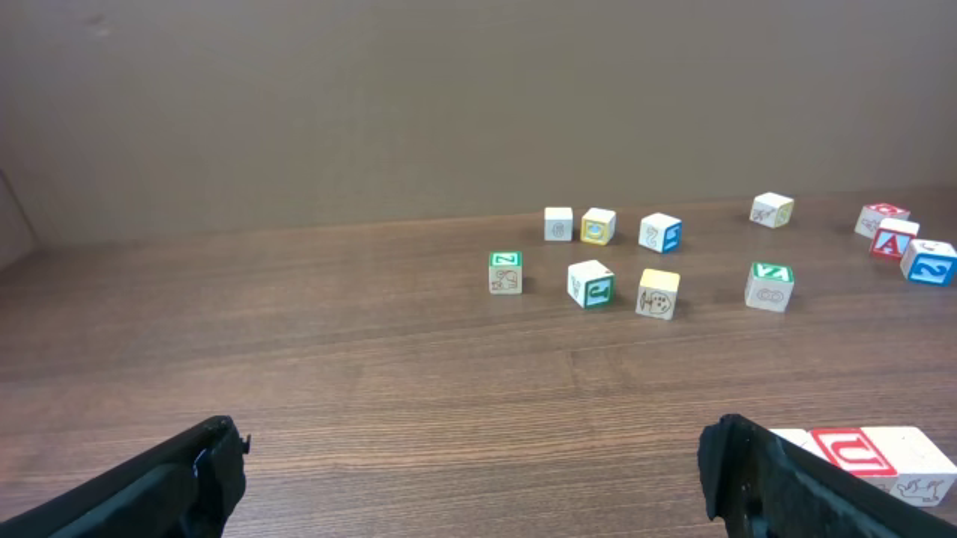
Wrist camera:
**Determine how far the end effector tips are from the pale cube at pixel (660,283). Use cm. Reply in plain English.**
The gap from the gripper tips to the pale cube at pixel (660,283) is around 35.0 cm.

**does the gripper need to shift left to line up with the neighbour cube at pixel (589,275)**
No

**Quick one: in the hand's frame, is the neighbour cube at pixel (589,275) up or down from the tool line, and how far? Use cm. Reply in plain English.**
The TCP, moving up or down in the gripper's own frame to center on the neighbour cube at pixel (589,275), needs to go 12.0 cm down.

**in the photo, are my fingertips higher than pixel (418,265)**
No.

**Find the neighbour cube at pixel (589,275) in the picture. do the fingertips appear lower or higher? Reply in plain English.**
In the picture, the fingertips appear lower than the neighbour cube at pixel (589,275).

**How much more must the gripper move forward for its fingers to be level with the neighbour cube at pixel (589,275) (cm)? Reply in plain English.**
The along-axis distance from the fingertips to the neighbour cube at pixel (589,275) works out to 31.2 cm.

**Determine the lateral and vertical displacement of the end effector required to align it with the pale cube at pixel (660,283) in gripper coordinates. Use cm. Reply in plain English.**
In the end effector's frame, pointing the fingers straight at the pale cube at pixel (660,283) calls for a shift of 15.3 cm right and 11.7 cm down.

